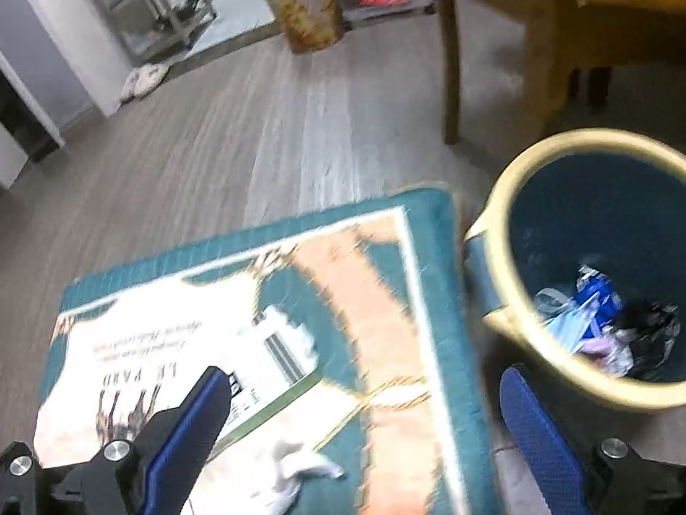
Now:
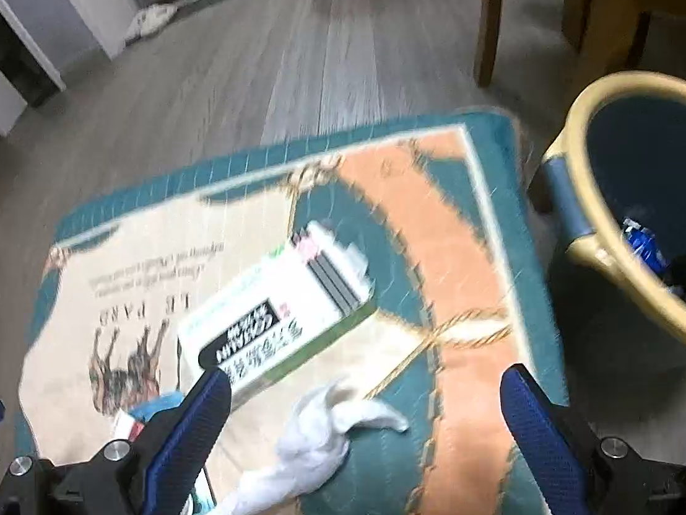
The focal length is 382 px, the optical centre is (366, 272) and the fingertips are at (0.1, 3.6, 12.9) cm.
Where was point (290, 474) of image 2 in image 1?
[253, 508]
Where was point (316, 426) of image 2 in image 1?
[272, 470]
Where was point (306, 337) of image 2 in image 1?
[263, 402]
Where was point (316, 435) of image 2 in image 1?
[272, 477]
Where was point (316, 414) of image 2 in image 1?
[272, 462]
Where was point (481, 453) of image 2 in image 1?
[405, 496]
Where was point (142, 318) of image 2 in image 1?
[138, 382]
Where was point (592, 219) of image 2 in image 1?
[502, 294]
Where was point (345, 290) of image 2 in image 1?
[294, 365]
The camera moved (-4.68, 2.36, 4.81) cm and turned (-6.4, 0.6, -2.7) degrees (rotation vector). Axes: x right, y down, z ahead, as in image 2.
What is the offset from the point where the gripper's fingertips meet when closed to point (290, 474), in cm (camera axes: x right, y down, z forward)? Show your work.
Same point in image 1: (253, 508)
Lens distortion: too large to triangulate
Depth ≈ 18.1 cm
Right of the camera ≈ -4.1 cm
Down from the camera ≈ 10.8 cm
From the fingertips = (right, down, depth) - fingertips = (-4.1, 10.8, 18.1) - (0.1, 3.6, 12.9) = (-4.2, 7.2, 5.2) cm
Between the fingers? no
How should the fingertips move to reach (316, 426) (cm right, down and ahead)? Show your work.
Same point in image 1: (272, 470)
Lens distortion: too large to triangulate
Depth ≈ 18.1 cm
Right of the camera ≈ -2.5 cm
Down from the camera ≈ 7.8 cm
From the fingertips = (right, down, depth) - fingertips = (-2.5, 7.8, 18.1) - (0.1, 3.6, 12.9) = (-2.6, 4.2, 5.2) cm
Between the fingers? no
